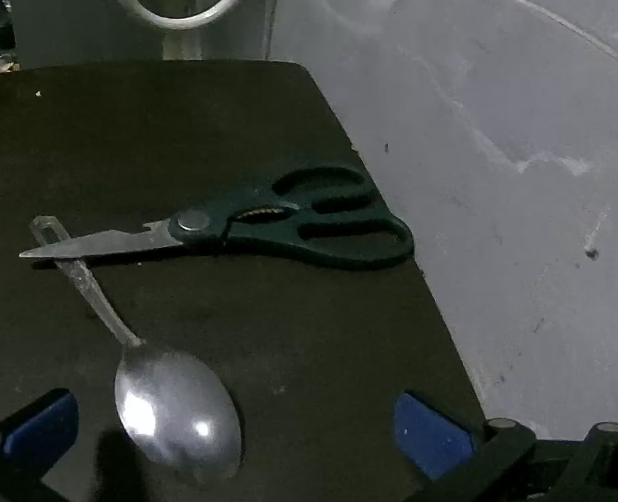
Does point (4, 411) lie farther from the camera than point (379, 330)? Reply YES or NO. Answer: NO.
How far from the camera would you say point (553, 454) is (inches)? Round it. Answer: Roughly 3 inches from the viewpoint.
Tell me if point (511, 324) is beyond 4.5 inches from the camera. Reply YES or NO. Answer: YES.
